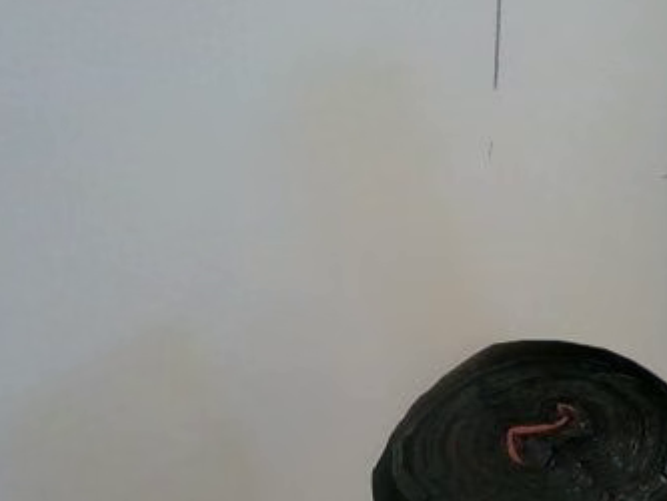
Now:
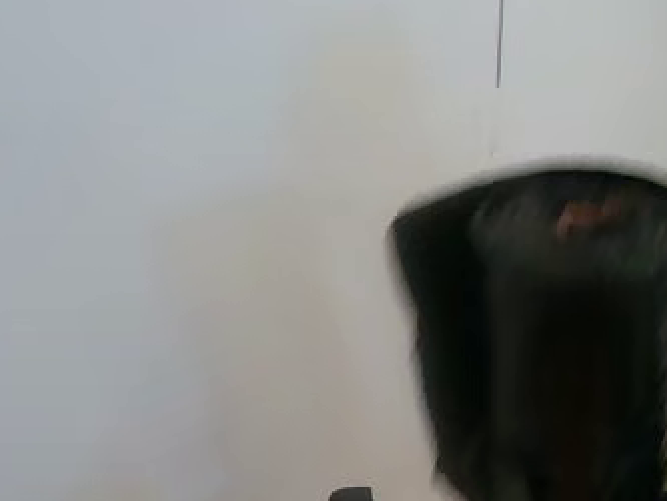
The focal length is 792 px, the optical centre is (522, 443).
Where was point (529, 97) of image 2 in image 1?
[527, 102]
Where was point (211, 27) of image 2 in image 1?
[209, 39]
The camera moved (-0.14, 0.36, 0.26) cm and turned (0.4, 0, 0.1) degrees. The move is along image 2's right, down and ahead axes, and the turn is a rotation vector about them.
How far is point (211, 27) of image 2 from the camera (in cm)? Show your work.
Same point in image 1: (209, 39)
Lens distortion: small
Corrected for the turn = (209, 39) rotated by (-0.4, 0, -0.1) degrees = (209, 46)
Disparity in y = 46 - 27 = 19 px
Pixels from centre = 46 - 443 = -397 px
Depth = (focal length * move down - pixels from centre * move ahead) / disparity = (792 * 0.36 - (-397) * 0.26) / 19 = (285.12 - (-103.22)) / 19 = 388.34 / 19 = 20.4 cm
